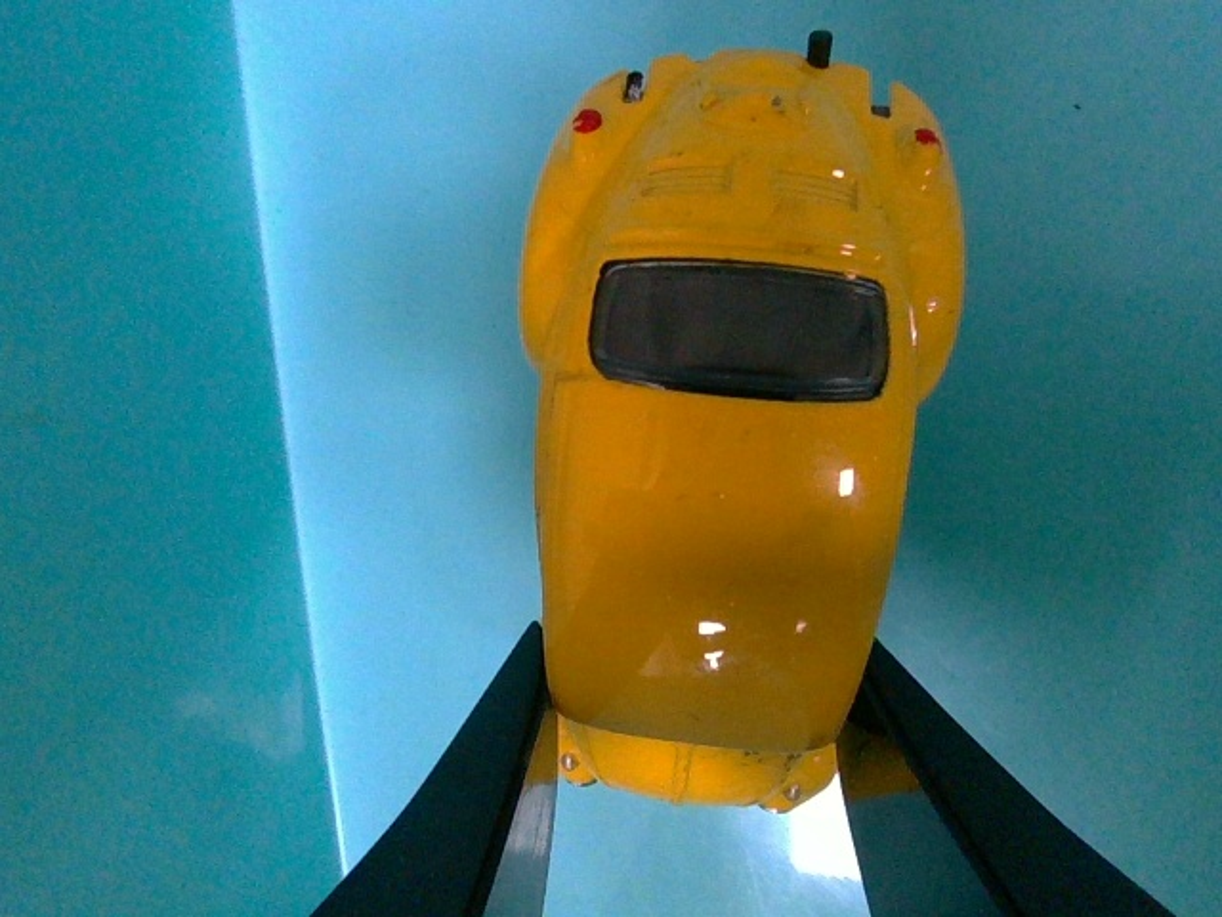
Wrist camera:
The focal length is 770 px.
Can you estimate how wide the yellow beetle toy actually is? Tell me briefly.
Answer:
That'd be about 1.4 in.
Estimate the actual length of the yellow beetle toy. Tell me briefly.
Answer:
I make the yellow beetle toy about 3.2 in.
